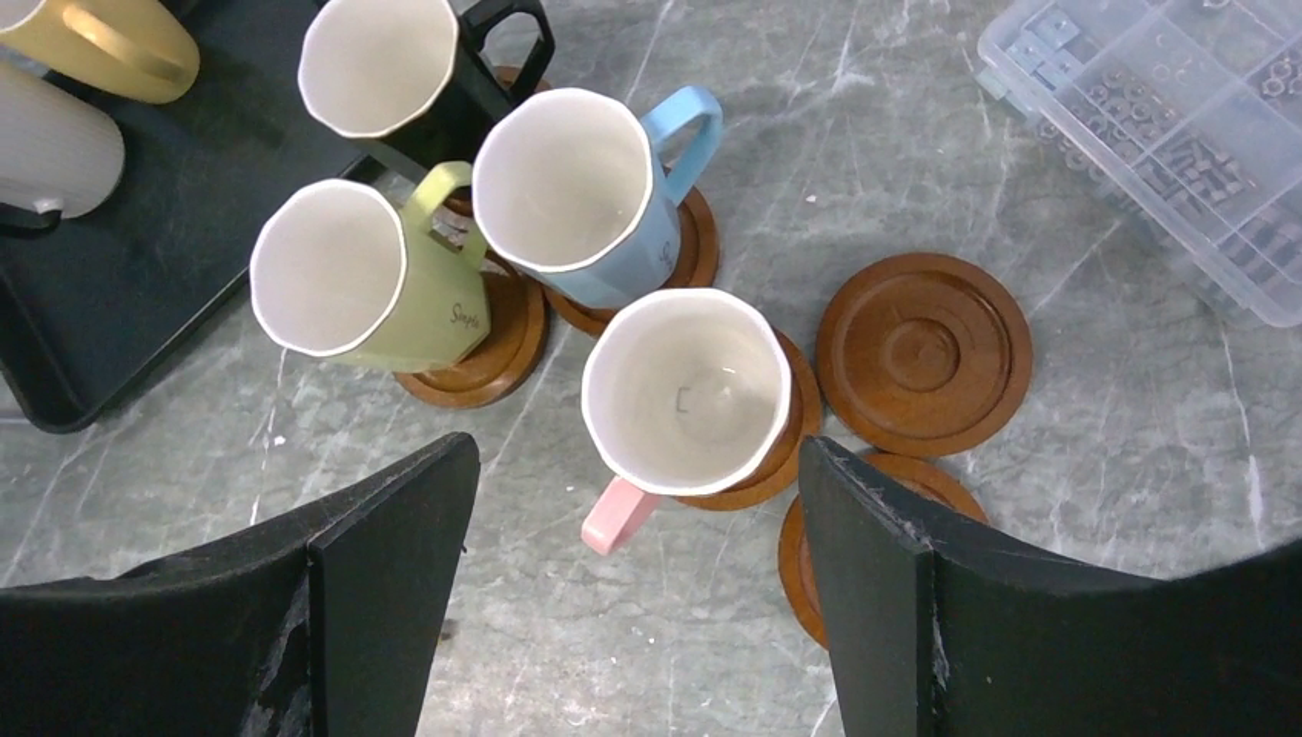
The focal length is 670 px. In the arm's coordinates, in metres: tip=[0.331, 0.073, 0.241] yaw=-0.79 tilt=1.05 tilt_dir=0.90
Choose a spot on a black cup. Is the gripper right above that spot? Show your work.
Black cup: at (441, 137)
Going straight down, the gripper lands at: (723, 463)
Offset right in the image ≈ -0.132 m
Offset up in the image ≈ 0.157 m
Image right, in the arm's axes = (cos(yaw), sin(yaw)) = (cos(-0.79), sin(-0.79)) = (0.704, -0.710)
Image up, in the arm's axes = (-sin(yaw), cos(yaw)) = (0.710, 0.704)
Move = offset right × image right + offset up × image up = -0.132 × (0.704, -0.710) + 0.157 × (0.710, 0.704) = (0.019, 0.204) m
Target = tip + move = (0.331, 0.073) + (0.019, 0.204) = (0.350, 0.277) m
Distance to move = √(0.019² + 0.204²) = 0.205 m
Lined up (within 0.02 m)? 0.205 ≥ 0.02, so no
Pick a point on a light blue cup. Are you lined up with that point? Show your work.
Light blue cup: at (576, 191)
Going straight down, the gripper lands at: (723, 463)
Offset right in the image ≈ -0.076 m
Offset up in the image ≈ 0.140 m
Image right, in the arm's axes = (cos(yaw), sin(yaw)) = (cos(-0.79), sin(-0.79)) = (0.704, -0.710)
Image up, in the arm's axes = (-sin(yaw), cos(yaw)) = (0.710, 0.704)
Move = offset right × image right + offset up × image up = -0.076 × (0.704, -0.710) + 0.140 × (0.710, 0.704) = (0.046, 0.153) m
Target = tip + move = (0.331, 0.073) + (0.046, 0.153) = (0.377, 0.226) m
Distance to move = √(0.046² + 0.153²) = 0.160 m
Lined up (within 0.02 m)? 0.160 ≥ 0.02, so no
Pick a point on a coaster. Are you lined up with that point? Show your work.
Coaster: at (925, 330)
Going straight down, the gripper lands at: (723, 463)
Offset right in the image ≈ 0.101 m
Offset up in the image ≈ 0.072 m
Image right, in the arm's axes = (cos(yaw), sin(yaw)) = (cos(-0.79), sin(-0.79)) = (0.704, -0.710)
Image up, in the arm's axes = (-sin(yaw), cos(yaw)) = (0.710, 0.704)
Move = offset right × image right + offset up × image up = 0.101 × (0.704, -0.710) + 0.072 × (0.710, 0.704) = (0.122, -0.021) m
Target = tip + move = (0.331, 0.073) + (0.122, -0.021) = (0.453, 0.052) m
Distance to move = √(0.122² + (-0.021)²) = 0.124 m
Lined up (within 0.02 m)? 0.124 ≥ 0.02, so no
